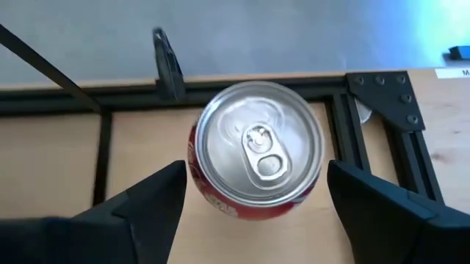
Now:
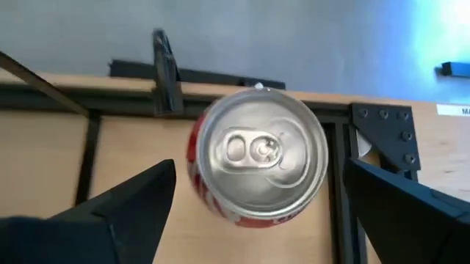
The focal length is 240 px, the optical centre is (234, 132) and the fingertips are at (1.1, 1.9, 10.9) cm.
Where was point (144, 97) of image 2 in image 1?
[149, 89]
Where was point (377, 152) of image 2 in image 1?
[378, 116]
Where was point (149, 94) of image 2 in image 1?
[154, 86]
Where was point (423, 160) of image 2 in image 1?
[427, 121]
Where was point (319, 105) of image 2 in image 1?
[315, 79]
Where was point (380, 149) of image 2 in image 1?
[381, 113]
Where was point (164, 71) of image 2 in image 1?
[166, 64]
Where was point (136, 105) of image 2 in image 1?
[143, 98]
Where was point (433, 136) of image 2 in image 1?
[436, 99]
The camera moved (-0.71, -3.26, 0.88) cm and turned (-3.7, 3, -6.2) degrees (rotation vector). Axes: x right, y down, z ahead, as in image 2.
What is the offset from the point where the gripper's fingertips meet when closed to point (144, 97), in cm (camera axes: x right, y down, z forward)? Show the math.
Same point in image 1: (149, 89)
Lens distortion: small
Corrected for the turn = (149, 89) rotated by (3.7, -3, 6.2) degrees = (139, 62)
Shift in y = 62 − 97 = -35 px
Pixels from centre = 62 − 132 = -70 px
Depth = (focal length × move down − pixels from centre × move ahead) / shift = (240 × (-3.26) − (-70) × 0.88) / (-35) = (-782.4 − (-61.6)) / (-35) = -720.8 / (-35) = 20.6 cm
Right of the camera = (x − centre x) × depth / focal length = (144 − 234) × 20.6 / 240 = -7.7 cm
Down from the camera = (y − centre y) × depth / focal length = (97 − 132) × 20.6 / 240 = -3.0 cm
From the fingertips = (right, down, depth) − fingertips = (-7.7, -3.0, 20.6) − (1.1, 1.9, 10.9) = (-8.8, -4.9, 9.7) cm
Would closing now pinch that exact spot? no
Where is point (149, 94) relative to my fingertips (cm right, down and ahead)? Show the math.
Same point in image 1: (154, 86)
Lens distortion: small
Corrected for the turn = (154, 86) rotated by (3.7, -3, 6.2) degrees = (145, 59)
Shift in y = 59 − 94 = -35 px
Pixels from centre = 59 − 132 = -73 px
Depth = (focal length × move down − pixels from centre × move ahead) / shift = (240 × (-3.26) − (-73) × 0.88) / (-35) = (-782.4 − (-64.24)) / (-35) = -718.16 / (-35) = 20.5 cm
Right of the camera = (x − centre x) × depth / focal length = (149 − 234) × 20.5 / 240 = -7.3 cm
Down from the camera = (y − centre y) × depth / focal length = (94 − 132) × 20.5 / 240 = -3.2 cm
From the fingertips = (right, down, depth) − fingertips = (-7.3, -3.2, 20.5) − (1.1, 1.9, 10.9) = (-8.4, -5.1, 9.6) cm
Would closing now pinch that exact spot? no
